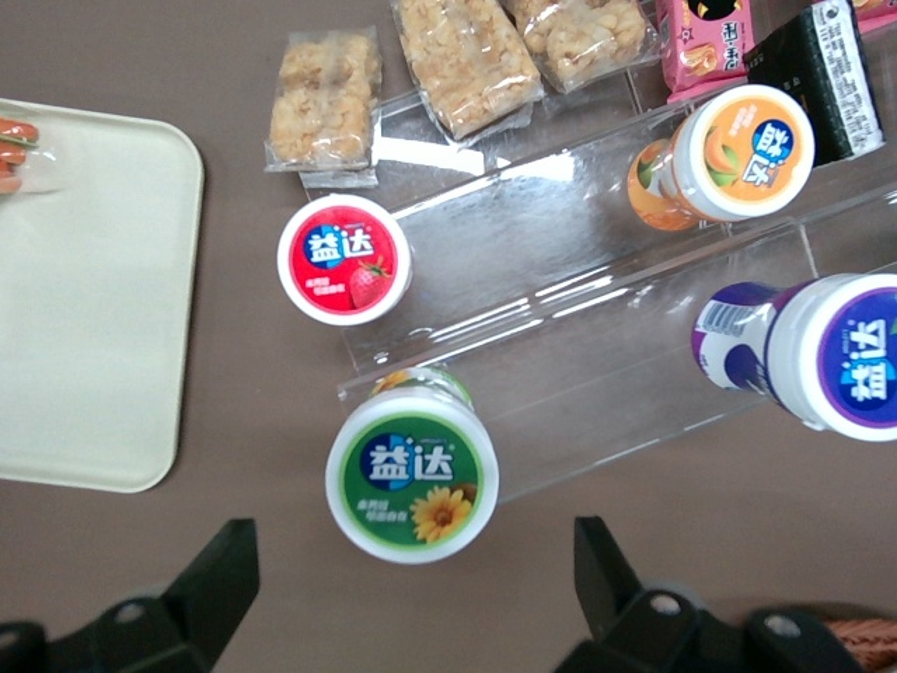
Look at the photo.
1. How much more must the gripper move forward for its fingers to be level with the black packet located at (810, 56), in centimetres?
12.4cm
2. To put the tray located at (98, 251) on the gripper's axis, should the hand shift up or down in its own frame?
up
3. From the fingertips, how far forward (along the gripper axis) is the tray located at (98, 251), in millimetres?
243mm
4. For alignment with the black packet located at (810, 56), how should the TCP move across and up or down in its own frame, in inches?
right: 7.0in; up: 6.8in
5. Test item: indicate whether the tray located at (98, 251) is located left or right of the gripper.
left
